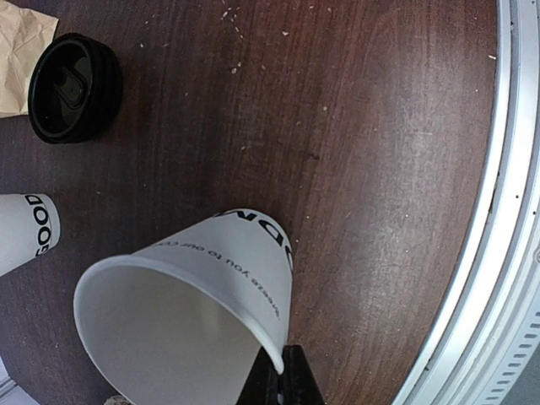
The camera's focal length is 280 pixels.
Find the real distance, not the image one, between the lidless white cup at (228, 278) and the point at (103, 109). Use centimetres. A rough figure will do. The real-world distance between the lidless white cup at (228, 278) and the point at (103, 109) is approximately 18 cm.
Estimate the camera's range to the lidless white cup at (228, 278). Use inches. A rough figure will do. From the lens, the lidless white cup at (228, 278) is about 3 in away.
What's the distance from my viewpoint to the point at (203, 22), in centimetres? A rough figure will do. The estimated depth of the point at (203, 22) from the camera is 18 cm.
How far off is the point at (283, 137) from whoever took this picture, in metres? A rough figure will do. Seen from the camera, the point at (283, 137) lies at a depth of 0.18 m.
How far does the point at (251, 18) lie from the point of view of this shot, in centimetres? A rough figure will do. The point at (251, 18) is at a depth of 17 cm.
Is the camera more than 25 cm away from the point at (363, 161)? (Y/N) N.
